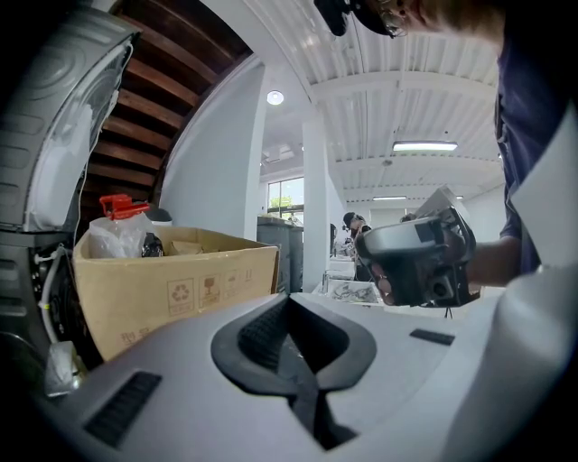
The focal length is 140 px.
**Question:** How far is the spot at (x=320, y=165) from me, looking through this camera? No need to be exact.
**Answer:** 1.4m.

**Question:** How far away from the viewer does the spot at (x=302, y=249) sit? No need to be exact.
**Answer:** 1.8m.

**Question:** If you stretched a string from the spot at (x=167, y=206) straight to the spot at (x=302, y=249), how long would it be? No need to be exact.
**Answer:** 1.8m.

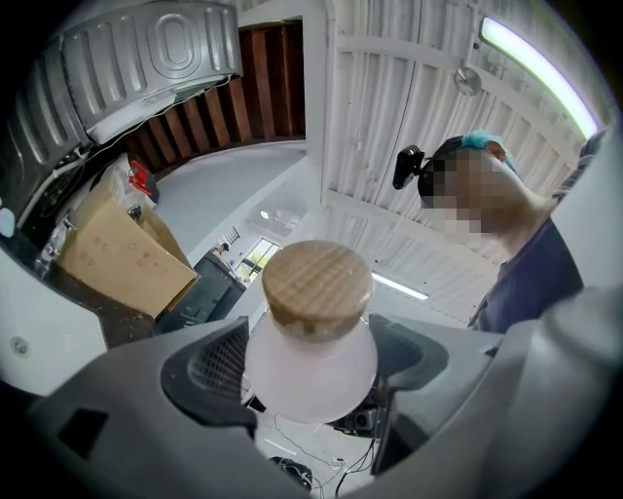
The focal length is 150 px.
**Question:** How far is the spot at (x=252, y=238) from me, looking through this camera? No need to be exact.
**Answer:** 6.4m.

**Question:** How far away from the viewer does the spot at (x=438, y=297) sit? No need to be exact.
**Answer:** 2.4m.

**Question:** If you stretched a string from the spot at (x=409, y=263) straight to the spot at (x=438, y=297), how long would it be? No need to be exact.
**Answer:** 1.3m.

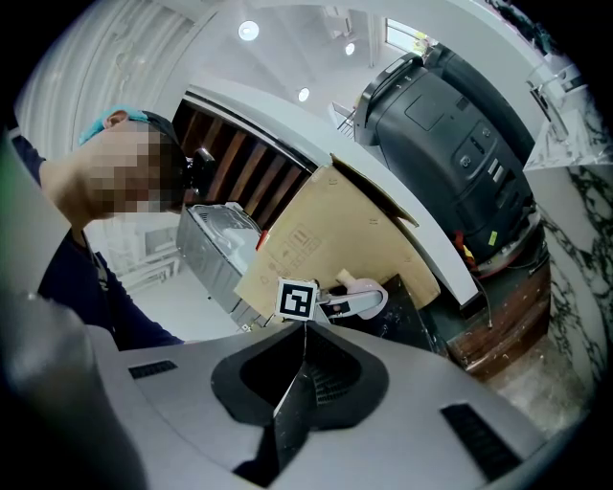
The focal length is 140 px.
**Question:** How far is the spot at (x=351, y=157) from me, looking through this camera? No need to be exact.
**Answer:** 0.4m.

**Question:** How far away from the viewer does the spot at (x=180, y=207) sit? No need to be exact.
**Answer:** 1.5m.

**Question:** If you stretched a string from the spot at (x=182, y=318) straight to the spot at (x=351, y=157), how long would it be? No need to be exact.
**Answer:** 2.8m.

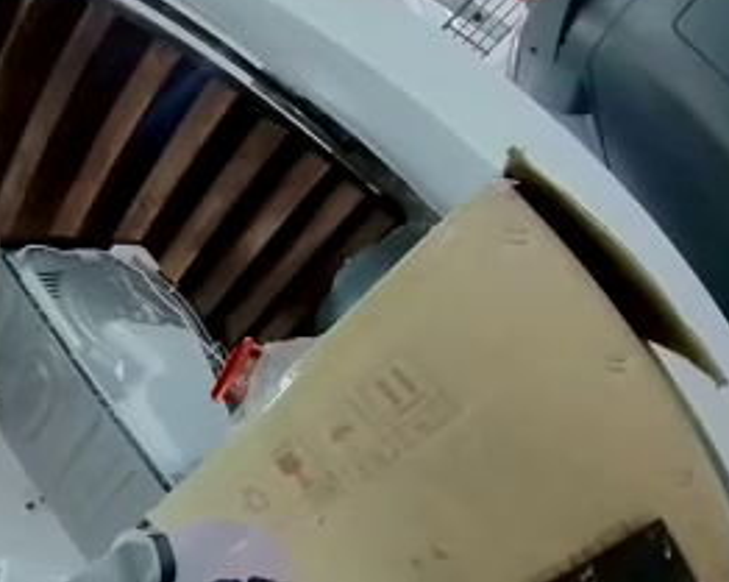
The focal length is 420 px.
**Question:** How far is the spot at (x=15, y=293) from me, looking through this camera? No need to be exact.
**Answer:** 0.8m.

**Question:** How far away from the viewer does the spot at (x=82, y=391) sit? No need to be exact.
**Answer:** 0.8m.

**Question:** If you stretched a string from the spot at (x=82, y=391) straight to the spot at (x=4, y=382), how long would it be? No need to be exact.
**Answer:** 0.4m.

